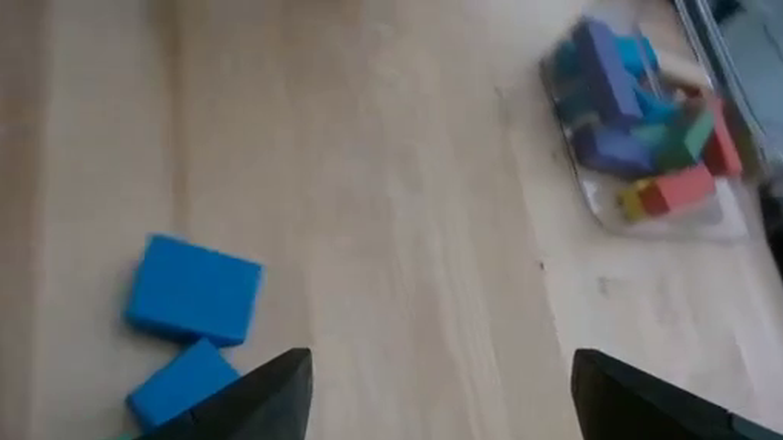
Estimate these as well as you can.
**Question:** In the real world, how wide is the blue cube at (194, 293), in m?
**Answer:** Approximately 0.038 m.

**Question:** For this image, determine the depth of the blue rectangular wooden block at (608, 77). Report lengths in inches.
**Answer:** Approximately 12.2 in.

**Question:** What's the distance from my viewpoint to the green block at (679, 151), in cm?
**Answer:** Approximately 34.2 cm.

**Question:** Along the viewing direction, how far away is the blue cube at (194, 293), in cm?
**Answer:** Approximately 16.3 cm.

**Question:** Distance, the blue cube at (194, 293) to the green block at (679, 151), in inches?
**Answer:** Approximately 13.0 in.

